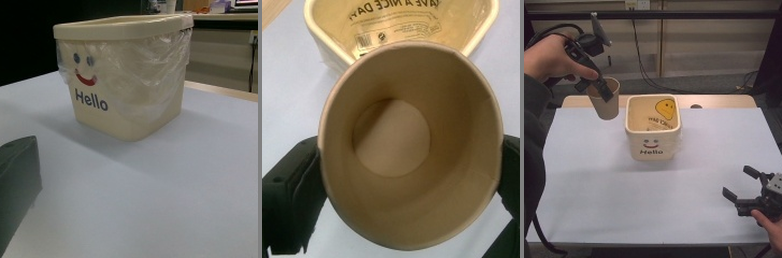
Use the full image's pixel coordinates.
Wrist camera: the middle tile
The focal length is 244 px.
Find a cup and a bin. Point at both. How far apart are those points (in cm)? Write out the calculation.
Cup: at (410, 139), depth ≈ 14.3 cm
Bin: at (402, 21), depth ≈ 35.3 cm
Gap in the image plane ≈ 16.8 cm
Depth gap = 35.3 − 14.3 = 21.0 cm
Distance = √(gap in the image plane² + depth gap²) = √(16.8² + 21.0²) = 26.9 cm
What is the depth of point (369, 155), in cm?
14.9
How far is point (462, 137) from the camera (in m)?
0.10
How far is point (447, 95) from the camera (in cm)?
10.0
